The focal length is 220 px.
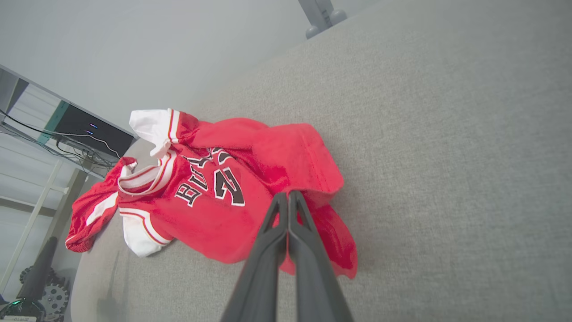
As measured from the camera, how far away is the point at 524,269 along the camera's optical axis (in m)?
0.120

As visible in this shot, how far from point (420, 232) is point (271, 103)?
232 mm

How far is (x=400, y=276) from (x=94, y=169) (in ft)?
6.538

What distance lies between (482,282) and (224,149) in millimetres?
240

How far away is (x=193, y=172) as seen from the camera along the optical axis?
0.991ft

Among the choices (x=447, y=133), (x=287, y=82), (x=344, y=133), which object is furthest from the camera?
(x=287, y=82)

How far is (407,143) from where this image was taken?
184 millimetres

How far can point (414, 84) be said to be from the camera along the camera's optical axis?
20.6 cm

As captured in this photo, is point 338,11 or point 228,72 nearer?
point 338,11

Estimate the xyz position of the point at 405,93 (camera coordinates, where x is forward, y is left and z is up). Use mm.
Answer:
(206, -112, 61)

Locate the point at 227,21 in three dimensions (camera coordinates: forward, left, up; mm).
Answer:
(559, 147, 351)

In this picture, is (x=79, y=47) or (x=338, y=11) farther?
(x=79, y=47)

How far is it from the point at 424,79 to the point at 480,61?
0.142 ft

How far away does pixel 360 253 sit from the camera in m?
0.171

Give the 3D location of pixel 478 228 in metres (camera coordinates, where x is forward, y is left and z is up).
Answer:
(0.139, -0.125, -0.045)

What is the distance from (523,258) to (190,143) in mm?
355

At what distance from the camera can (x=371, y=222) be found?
0.176 m

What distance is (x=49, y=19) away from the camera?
1.778 ft

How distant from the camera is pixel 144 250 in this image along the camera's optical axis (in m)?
0.298

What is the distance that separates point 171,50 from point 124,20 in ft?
0.410

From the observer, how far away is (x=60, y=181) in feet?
5.941

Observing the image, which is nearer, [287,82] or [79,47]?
[287,82]

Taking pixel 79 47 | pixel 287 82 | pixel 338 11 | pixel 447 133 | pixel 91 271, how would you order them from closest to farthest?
1. pixel 447 133
2. pixel 287 82
3. pixel 91 271
4. pixel 338 11
5. pixel 79 47
